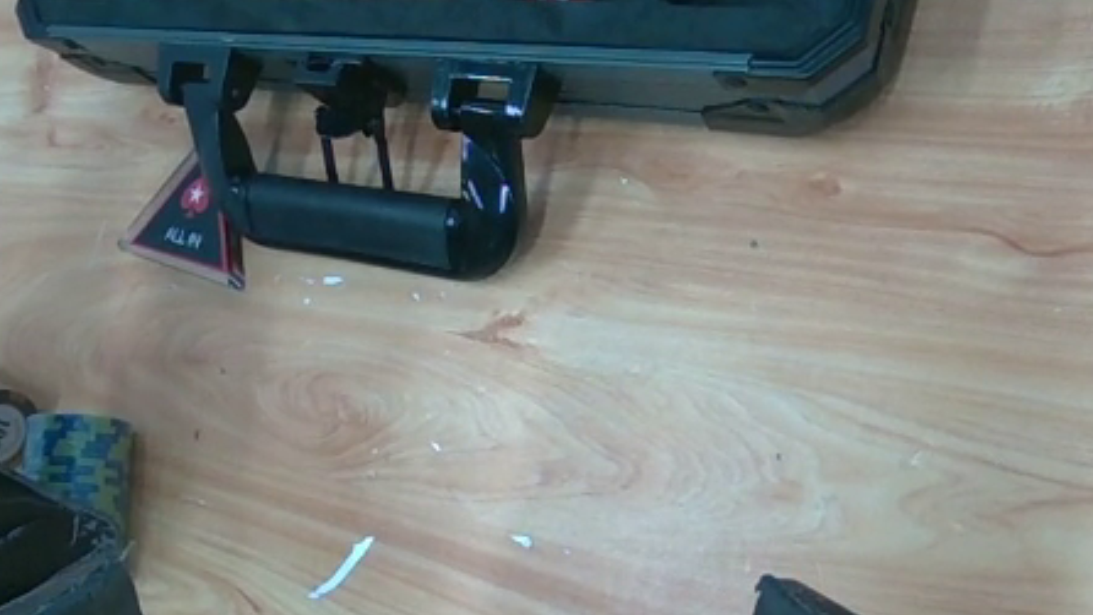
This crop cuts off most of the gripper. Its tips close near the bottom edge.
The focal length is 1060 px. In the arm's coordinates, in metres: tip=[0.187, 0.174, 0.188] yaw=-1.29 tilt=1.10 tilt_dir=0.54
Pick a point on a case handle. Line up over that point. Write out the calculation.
Case handle: at (444, 236)
Where the gripper would land: (754, 609)
Gap right in the image ≈ -0.088 m
Gap up in the image ≈ 0.120 m
Image right, in the arm's axes = (cos(yaw), sin(yaw)) = (cos(-1.29), sin(-1.29)) = (0.277, -0.961)
Image up, in the arm's axes = (-sin(yaw), cos(yaw)) = (0.961, 0.277)
Move = gap right * image right + gap up * image up = -0.088 * (0.277, -0.961) + 0.120 * (0.961, 0.277) = (0.091, 0.118) m
Target = tip + move = (0.187, 0.174) + (0.091, 0.118) = (0.278, 0.292) m
Length of the move = sqrt(0.091^2 + 0.118^2) = 0.149 m
Lined up to begin with (within 0.02 m)? 0.149 >= 0.02, so no
